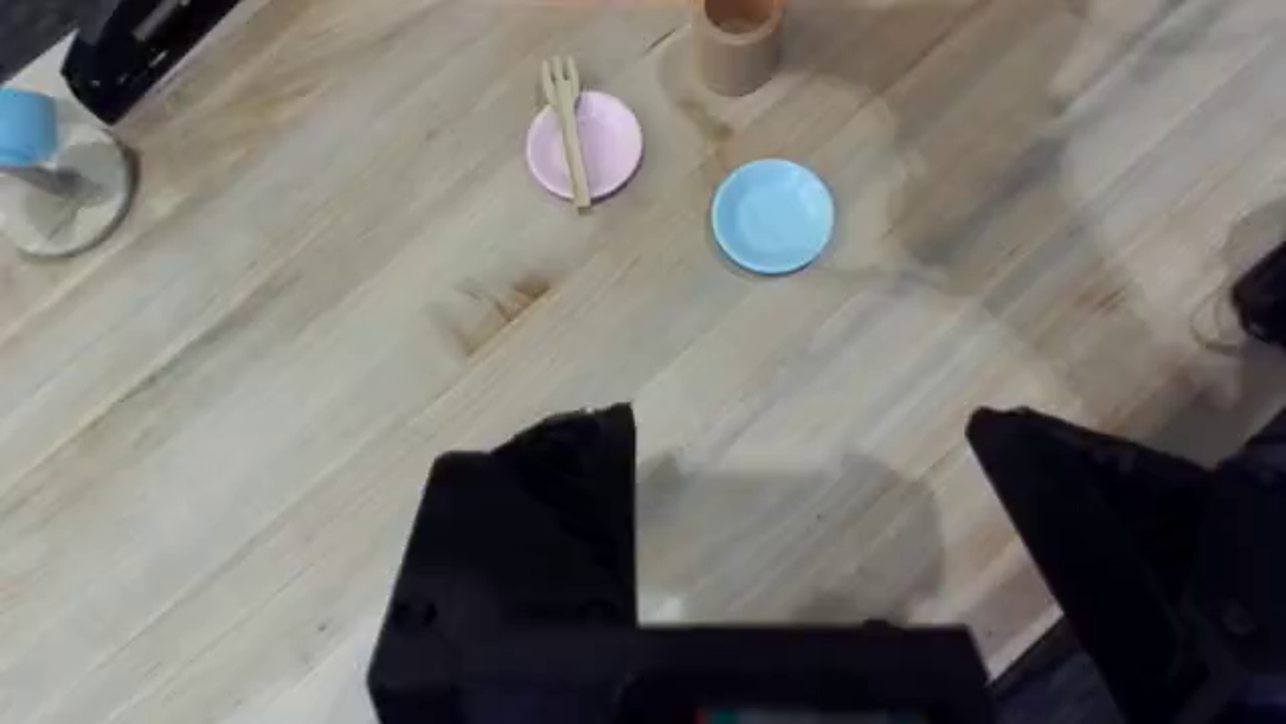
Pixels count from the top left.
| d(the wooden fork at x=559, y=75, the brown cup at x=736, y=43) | 5.0 inches |
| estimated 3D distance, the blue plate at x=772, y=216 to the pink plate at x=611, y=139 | 4.8 inches |
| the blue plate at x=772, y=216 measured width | 3.1 inches |
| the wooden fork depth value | 20.0 inches |
